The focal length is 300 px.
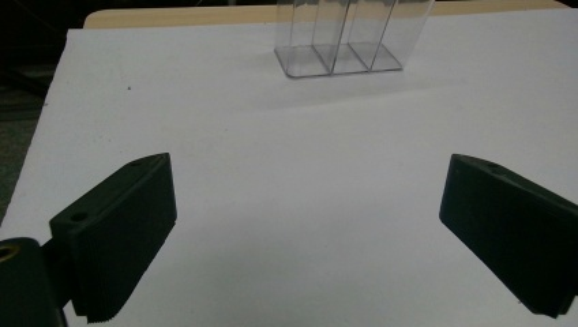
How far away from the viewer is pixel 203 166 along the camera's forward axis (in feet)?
0.652

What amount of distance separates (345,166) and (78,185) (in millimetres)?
172

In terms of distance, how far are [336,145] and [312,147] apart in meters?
0.018

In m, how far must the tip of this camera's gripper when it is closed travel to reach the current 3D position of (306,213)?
0.078

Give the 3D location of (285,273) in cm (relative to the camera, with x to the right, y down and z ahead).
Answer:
(-0.2, 5.9, 15.9)

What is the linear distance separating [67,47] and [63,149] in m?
0.136

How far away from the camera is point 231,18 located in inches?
15.07

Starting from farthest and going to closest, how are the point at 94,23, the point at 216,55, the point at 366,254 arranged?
the point at 94,23 → the point at 216,55 → the point at 366,254

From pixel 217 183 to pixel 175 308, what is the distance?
7.6 cm

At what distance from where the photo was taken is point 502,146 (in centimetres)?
24.1

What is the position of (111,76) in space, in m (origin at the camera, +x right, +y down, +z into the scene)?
(-0.152, -0.074, 0.251)

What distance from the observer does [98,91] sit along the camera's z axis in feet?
0.777

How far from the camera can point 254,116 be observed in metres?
0.236

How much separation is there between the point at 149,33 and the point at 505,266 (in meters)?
0.343

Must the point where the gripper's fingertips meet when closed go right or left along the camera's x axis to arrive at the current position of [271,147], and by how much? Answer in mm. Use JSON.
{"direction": "left", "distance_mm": 22}

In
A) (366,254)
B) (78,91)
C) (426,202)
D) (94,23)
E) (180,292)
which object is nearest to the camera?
(180,292)

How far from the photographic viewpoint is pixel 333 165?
21.1 centimetres

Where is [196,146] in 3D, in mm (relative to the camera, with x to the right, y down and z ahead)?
(-65, -12, 210)

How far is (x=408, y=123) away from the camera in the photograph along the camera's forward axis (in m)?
0.249

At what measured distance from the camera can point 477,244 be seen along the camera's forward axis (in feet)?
0.283

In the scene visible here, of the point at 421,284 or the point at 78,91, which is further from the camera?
the point at 78,91

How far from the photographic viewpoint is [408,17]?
25.9cm

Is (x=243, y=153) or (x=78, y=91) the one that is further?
(x=78, y=91)

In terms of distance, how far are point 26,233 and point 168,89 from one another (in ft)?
0.463

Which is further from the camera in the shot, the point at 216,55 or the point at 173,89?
the point at 216,55

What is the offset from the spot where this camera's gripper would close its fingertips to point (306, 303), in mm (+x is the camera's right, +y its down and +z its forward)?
(-1, 69, 38)

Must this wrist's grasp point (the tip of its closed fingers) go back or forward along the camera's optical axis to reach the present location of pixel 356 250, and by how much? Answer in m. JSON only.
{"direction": "forward", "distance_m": 0.059}
